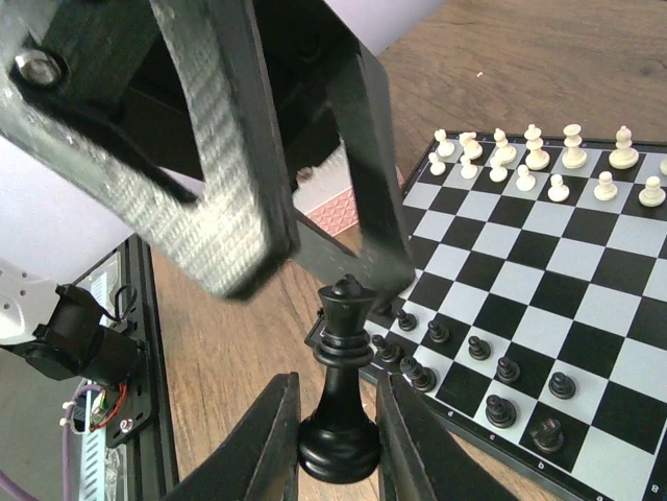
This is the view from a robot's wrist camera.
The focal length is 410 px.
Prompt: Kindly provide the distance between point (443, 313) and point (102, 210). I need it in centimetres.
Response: 63.2

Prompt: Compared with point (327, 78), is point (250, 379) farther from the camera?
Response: Yes.

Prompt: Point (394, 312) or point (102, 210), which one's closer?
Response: point (394, 312)

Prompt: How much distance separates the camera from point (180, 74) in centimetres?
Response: 6.5

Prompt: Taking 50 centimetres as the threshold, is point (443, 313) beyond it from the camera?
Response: No.

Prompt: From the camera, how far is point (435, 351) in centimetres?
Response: 32.5

